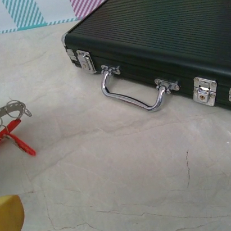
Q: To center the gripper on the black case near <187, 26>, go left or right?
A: Right.
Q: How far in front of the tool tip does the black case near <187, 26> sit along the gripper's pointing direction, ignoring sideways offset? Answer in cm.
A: 25.9 cm.
